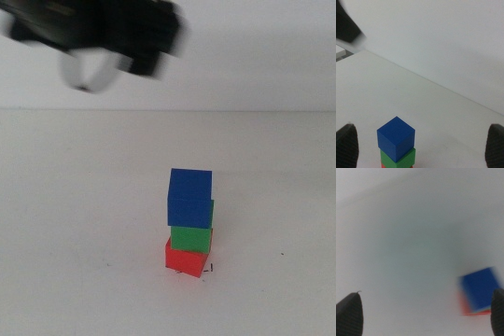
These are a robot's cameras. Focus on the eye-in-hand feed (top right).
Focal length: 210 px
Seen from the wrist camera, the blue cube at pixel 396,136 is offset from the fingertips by 3 cm to the left.
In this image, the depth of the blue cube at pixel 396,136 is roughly 36 cm.
